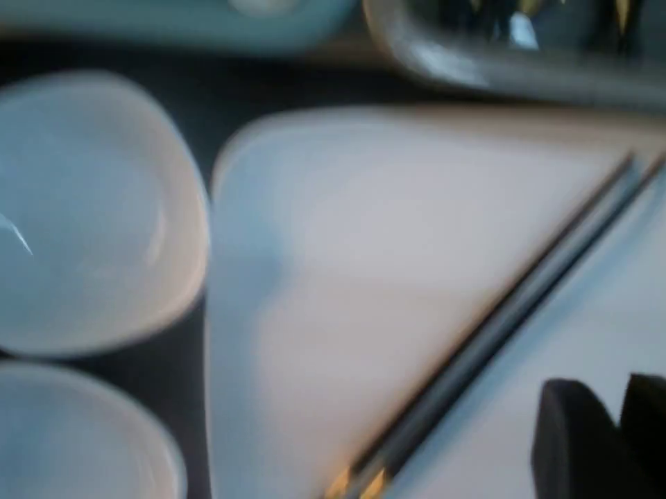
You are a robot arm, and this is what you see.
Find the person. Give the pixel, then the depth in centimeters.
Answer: not in frame
Need depth of the point at column 329, row 326 from the camera.
Answer: 30.4 centimeters
Find the chopsticks. Give the pixel, then the depth in centimeters.
Answer: column 519, row 297, 28.8 centimeters
In this picture, how far from the camera is the point at column 365, row 42?
Answer: 28.6 centimeters
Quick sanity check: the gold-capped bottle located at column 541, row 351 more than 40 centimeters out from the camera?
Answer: not in this picture
Point to a plate.
Answer: column 368, row 277
